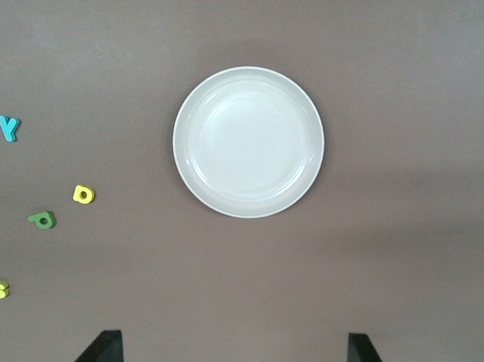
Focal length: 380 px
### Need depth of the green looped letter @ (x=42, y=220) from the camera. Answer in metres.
Around 0.549 m.

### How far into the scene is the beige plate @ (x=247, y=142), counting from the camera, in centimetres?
52.0 cm or so.

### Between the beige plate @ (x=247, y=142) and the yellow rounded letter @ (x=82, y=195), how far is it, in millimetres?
I'd say 247 mm.

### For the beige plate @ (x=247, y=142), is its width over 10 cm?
Yep

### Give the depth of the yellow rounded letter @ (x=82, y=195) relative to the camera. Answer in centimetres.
Around 54.2 cm.

